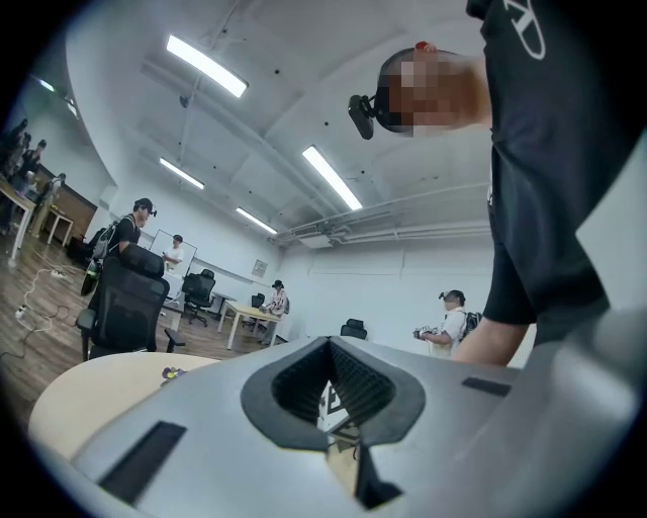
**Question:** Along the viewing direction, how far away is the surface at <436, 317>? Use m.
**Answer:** Roughly 2.22 m

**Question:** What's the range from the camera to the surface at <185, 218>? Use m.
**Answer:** Roughly 3.43 m

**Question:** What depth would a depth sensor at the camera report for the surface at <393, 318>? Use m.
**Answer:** Roughly 2.67 m

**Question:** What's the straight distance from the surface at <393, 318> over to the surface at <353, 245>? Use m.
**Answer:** Roughly 2.08 m

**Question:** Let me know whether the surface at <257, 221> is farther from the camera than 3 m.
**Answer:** Yes

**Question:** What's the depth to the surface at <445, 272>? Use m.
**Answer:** Roughly 2.39 m

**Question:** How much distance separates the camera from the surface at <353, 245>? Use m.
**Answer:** Roughly 3.98 m

